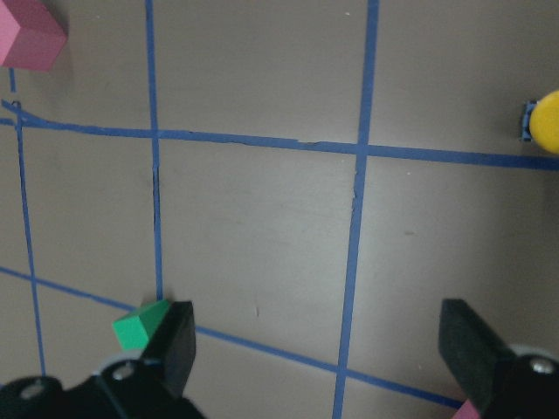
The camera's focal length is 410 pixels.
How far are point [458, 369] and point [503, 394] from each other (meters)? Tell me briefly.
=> Estimated: 0.045 metres.
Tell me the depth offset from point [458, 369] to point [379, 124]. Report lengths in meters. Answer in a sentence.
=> That's about 0.193 metres.
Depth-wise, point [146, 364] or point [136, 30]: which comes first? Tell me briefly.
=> point [146, 364]
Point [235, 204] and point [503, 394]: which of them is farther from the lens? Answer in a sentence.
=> Point [235, 204] is the more distant one.
